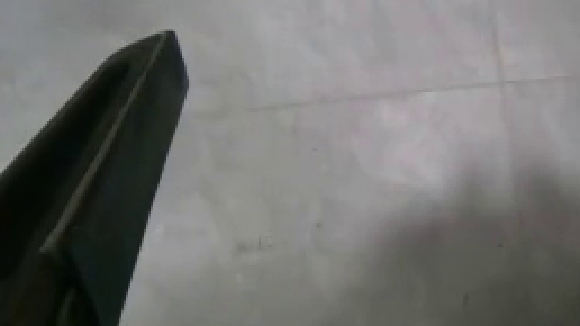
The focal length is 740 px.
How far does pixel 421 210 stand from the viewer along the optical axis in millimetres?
690

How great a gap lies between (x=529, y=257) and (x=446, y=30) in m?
0.232

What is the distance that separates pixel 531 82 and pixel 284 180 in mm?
257

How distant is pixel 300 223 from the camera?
27.73 inches

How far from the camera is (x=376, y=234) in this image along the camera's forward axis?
69.3 cm

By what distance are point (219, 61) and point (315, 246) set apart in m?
0.203

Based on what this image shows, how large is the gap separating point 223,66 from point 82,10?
0.156 m

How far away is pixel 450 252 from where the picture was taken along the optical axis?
2.237ft

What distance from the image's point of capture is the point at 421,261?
0.685m

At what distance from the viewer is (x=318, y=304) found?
0.694 m

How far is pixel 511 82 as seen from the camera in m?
0.691

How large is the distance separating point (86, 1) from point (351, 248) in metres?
0.362

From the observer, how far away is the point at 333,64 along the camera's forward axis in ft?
2.361

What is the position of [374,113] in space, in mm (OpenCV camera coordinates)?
(80, -47, 707)

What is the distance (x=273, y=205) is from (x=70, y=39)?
0.264 metres

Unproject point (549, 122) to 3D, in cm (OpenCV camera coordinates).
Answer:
(24.7, -3.7, 68.1)

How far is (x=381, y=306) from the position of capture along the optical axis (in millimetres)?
686

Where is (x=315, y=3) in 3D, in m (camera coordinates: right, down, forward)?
(0.025, -0.159, 0.729)
